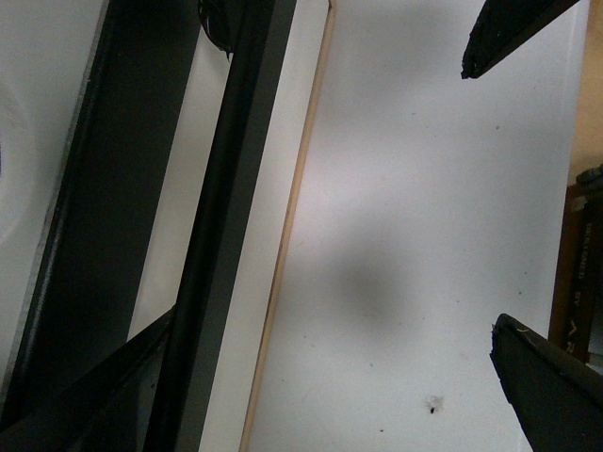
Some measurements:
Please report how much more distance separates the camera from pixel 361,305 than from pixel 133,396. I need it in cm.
Looks like 15.6 cm.
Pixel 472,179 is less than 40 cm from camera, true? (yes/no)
yes
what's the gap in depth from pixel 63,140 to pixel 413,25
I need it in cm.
About 15.7 cm.
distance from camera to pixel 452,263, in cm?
Estimated at 22.0 cm.
